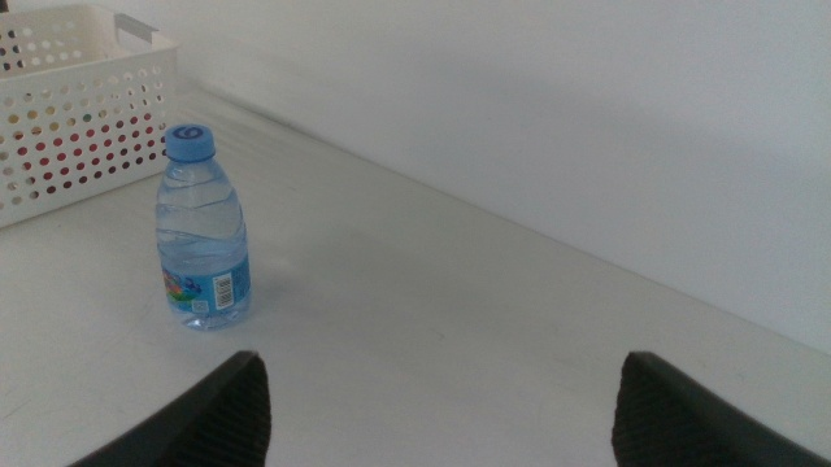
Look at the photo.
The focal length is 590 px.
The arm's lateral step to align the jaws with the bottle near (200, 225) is 15.9 centimeters left.
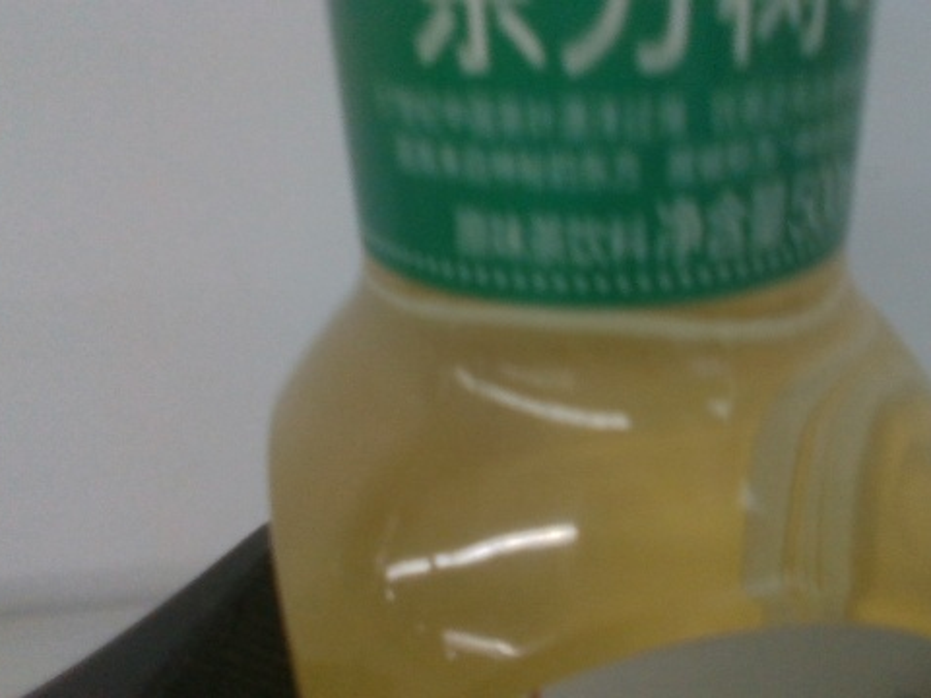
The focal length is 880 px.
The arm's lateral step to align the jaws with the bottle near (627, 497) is 1.4 centimeters right.
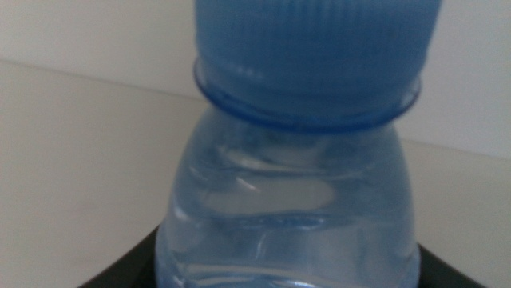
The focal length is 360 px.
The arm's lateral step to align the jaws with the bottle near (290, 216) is 1.7 centimeters right.
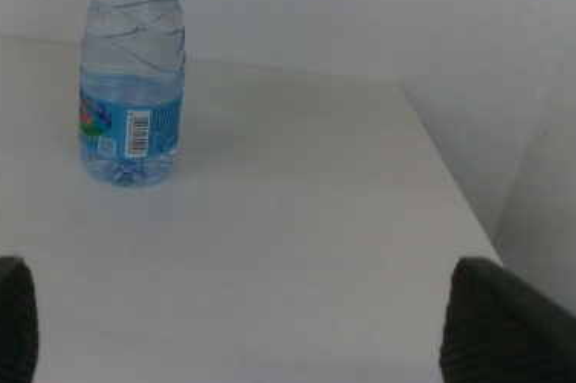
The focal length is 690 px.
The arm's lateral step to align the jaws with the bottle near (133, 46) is 5.2 centimeters left.
